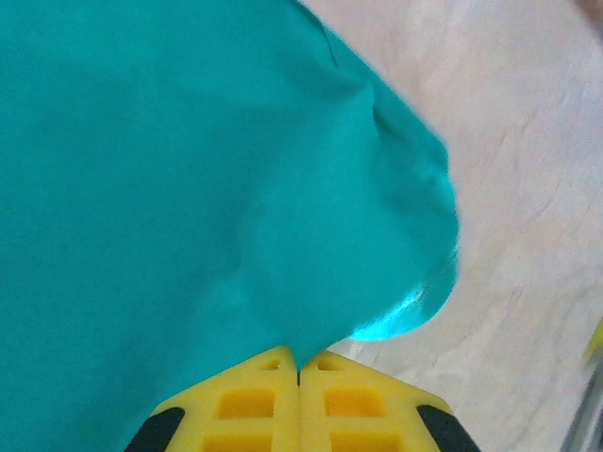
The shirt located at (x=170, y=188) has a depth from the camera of 0.182 metres.
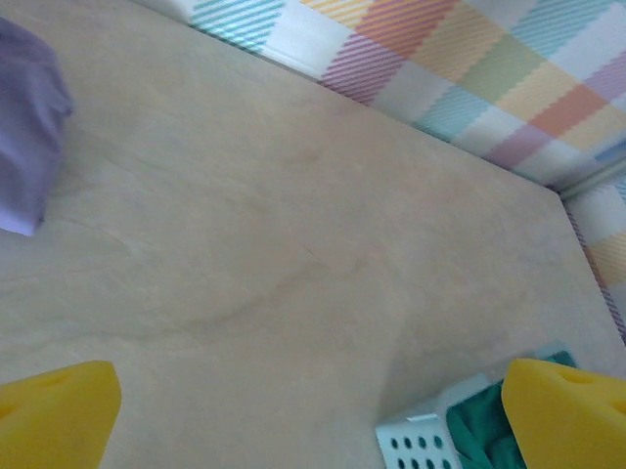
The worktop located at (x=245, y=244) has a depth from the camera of 0.336 metres.
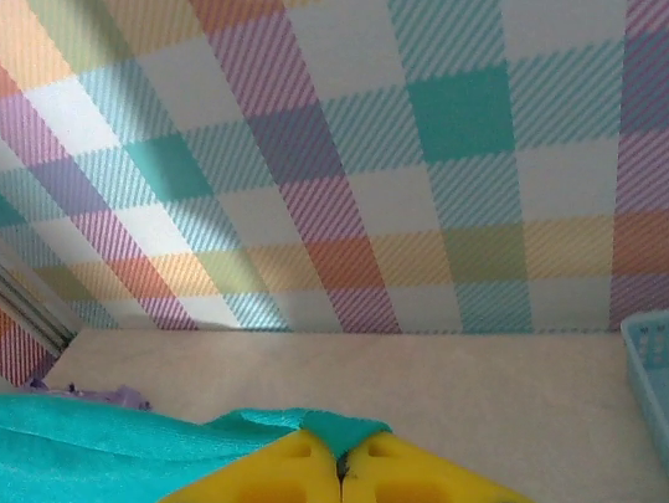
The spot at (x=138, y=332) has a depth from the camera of 0.869 metres.
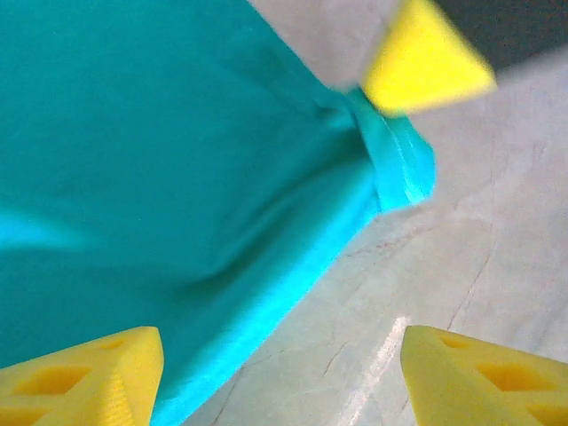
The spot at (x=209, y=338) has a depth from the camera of 0.126 metres.
